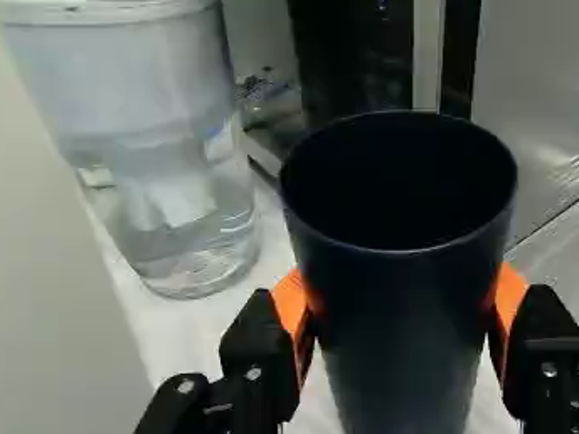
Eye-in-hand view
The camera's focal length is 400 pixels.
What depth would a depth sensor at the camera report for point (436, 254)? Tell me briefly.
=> 3.7 in, roughly.
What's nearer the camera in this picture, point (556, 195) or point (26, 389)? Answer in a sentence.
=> Point (556, 195) is closer to the camera.
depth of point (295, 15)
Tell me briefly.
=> Somewhere near 12.3 in.
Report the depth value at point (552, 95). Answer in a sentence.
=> That's 10.3 in.
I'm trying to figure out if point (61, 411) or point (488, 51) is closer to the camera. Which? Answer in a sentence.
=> That would be point (488, 51).
